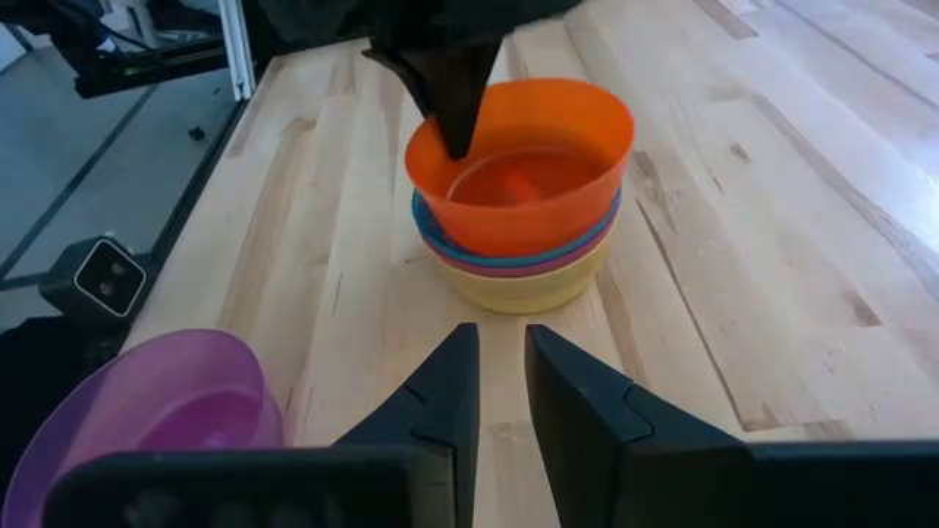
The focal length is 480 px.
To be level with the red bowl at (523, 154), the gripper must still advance 19.6 cm.
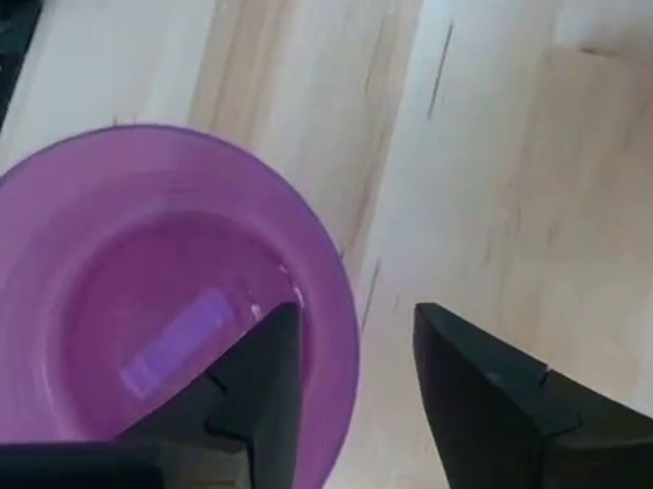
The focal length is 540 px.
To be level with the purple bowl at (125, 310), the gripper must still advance 6.2 cm.
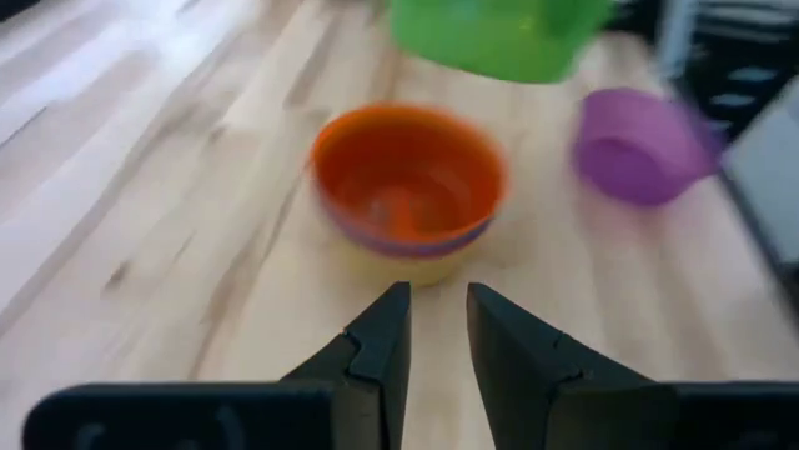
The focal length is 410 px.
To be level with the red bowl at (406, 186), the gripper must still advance 21.2 cm.
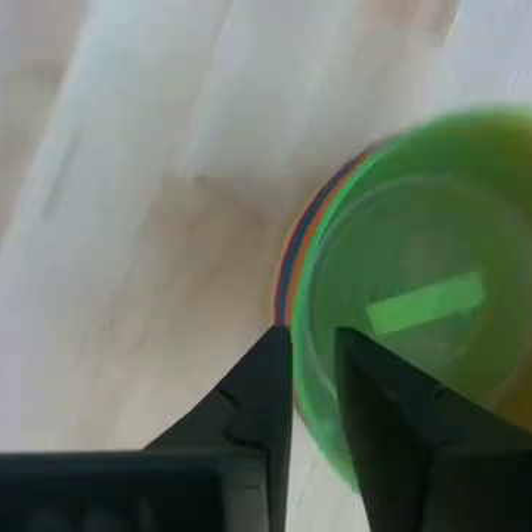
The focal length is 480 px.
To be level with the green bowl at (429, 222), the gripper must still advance 6.7 cm.
